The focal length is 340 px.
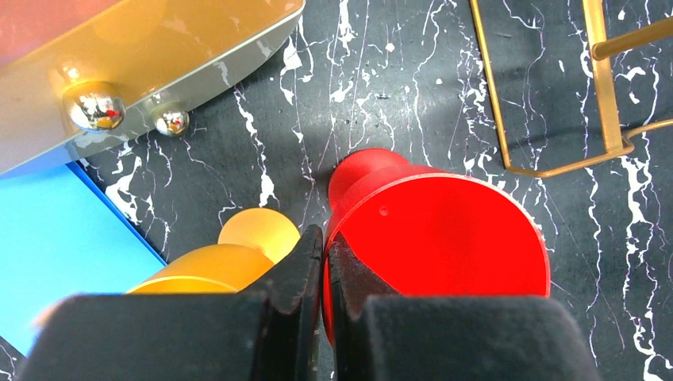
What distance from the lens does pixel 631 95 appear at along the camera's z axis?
0.28 metres

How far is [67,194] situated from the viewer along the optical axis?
0.28m

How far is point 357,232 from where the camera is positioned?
0.17 meters

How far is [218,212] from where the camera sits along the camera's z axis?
0.974ft

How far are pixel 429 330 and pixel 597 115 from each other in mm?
344

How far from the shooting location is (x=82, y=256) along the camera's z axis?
0.29 meters

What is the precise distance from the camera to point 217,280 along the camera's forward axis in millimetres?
143

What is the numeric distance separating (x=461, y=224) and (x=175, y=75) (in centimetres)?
16.0

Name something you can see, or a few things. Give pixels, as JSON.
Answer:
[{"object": "red glass", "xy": [444, 238]}]

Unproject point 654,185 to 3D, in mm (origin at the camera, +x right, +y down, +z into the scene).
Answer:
(284, -7, 297)

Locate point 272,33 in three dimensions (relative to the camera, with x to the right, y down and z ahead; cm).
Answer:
(-3.3, -9.0, 19.3)

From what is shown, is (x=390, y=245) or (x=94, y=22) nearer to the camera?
(x=94, y=22)

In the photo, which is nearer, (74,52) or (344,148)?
(74,52)

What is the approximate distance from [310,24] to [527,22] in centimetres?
17.5

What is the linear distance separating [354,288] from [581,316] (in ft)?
1.12

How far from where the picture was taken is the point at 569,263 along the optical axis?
0.31 meters

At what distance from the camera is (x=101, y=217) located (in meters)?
0.29

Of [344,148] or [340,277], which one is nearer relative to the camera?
[340,277]
